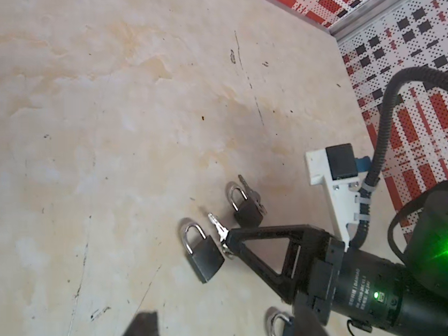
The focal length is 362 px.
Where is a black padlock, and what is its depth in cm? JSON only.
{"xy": [205, 259], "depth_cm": 34.1}
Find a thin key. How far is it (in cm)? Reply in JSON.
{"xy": [217, 226], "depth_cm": 37.9}
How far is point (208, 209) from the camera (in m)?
0.380
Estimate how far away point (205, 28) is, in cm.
49.7
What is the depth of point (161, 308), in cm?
30.4
